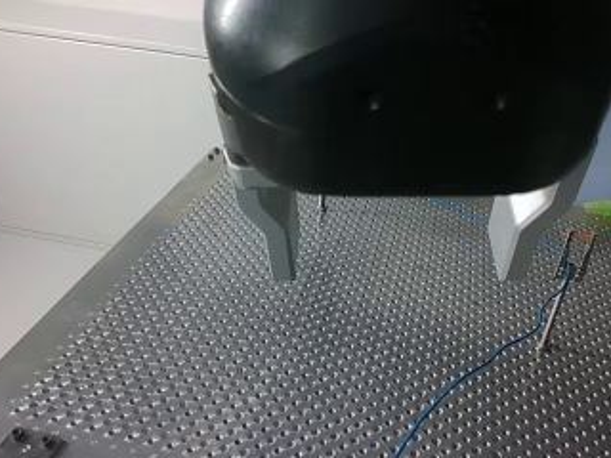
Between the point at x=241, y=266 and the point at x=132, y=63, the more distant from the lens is the point at x=132, y=63.
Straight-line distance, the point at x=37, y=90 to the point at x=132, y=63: 1 foot.
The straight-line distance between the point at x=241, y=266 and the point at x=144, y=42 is 3 feet.
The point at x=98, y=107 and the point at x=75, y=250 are 2 feet apart.
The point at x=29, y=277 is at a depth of 6 feet.
